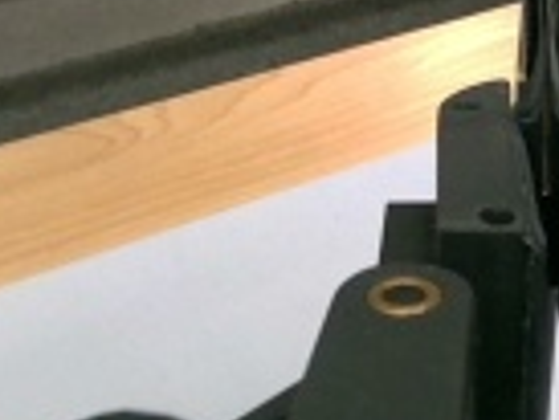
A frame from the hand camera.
Camera-wise, pixel [361, 177] or pixel [499, 2], which is closer?
(A) pixel [499, 2] (B) pixel [361, 177]

(B)

If you measured from the camera, would pixel [30, 173] or pixel [2, 352] be closer?
(A) pixel [2, 352] (B) pixel [30, 173]

(A)

Please identify which of pixel [67, 205] and pixel [226, 336] is nearest the camera.
(A) pixel [226, 336] (B) pixel [67, 205]

(A)

Depth estimate for pixel [87, 169], please.
(A) 39 centimeters (B) 20 centimeters

(A)

How far is pixel [2, 352] away from pixel [499, 2]?
(A) 277 centimeters (B) 566 centimeters (C) 136 centimeters (D) 1156 centimeters

(C)

